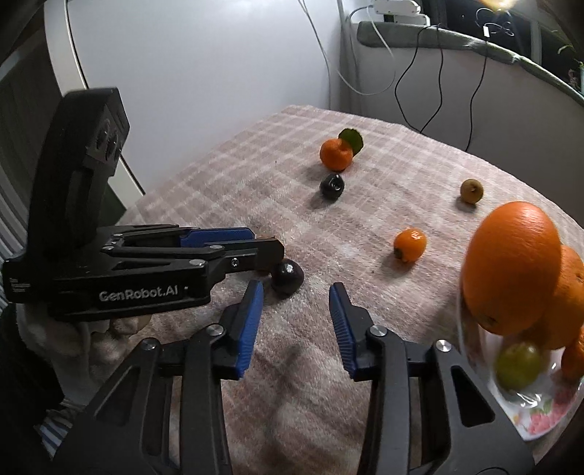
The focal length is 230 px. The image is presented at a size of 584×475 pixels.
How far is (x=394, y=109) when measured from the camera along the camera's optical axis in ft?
1.655

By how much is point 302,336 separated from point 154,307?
9.4cm

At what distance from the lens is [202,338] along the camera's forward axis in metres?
0.071

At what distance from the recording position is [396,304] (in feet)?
0.444

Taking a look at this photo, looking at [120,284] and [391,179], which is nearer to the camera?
[120,284]

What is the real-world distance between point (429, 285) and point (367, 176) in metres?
0.137

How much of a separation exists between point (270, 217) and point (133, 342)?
173 mm

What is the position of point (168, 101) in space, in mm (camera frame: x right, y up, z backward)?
(-201, 208, -278)

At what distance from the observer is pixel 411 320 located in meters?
0.125

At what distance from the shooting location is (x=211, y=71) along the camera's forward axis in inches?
11.85

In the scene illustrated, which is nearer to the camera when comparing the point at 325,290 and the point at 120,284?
the point at 120,284

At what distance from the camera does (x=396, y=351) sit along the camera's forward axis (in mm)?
63

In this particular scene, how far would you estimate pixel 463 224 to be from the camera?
6.62 inches

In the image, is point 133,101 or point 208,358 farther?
point 133,101

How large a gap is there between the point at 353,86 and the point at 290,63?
0.253 metres

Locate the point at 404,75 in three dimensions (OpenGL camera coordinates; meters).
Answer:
(0.279, 0.390, -0.416)

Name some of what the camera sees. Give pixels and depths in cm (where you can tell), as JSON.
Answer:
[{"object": "small dark fruit", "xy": [287, 276], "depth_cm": 15.0}, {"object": "flowered plate", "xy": [541, 412]}, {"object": "green fruit", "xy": [518, 365]}]

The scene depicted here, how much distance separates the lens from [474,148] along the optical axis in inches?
16.41
